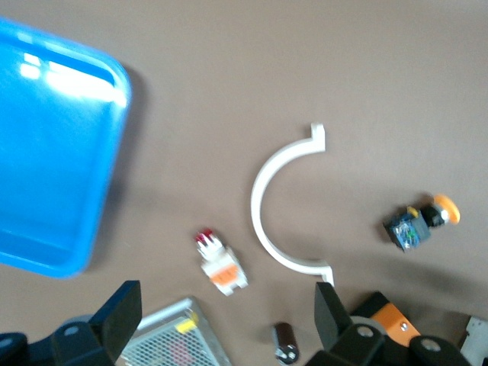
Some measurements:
Q1. Tell me the gap between the fingertips and the capacitor @ [287, 352].
A1. The gap is 23.8 cm.

Q2. Going by the picture from the wrist, should the gripper shift up or shift down to point at the blue tray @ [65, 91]?
A2. Direction: up.

Q3. Left or right of the claw is the blue tray?
A3. The answer is left.

Q4. How far must the jaws travel forward to reach the level of the blue tray?
A4. Estimated 18.9 cm.

